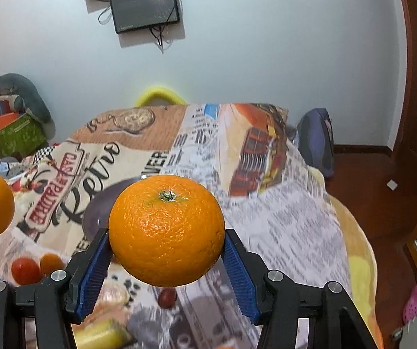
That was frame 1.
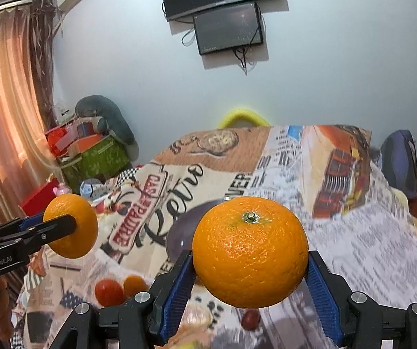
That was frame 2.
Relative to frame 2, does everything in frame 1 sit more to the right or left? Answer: Left
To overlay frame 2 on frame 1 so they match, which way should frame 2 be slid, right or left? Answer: Left
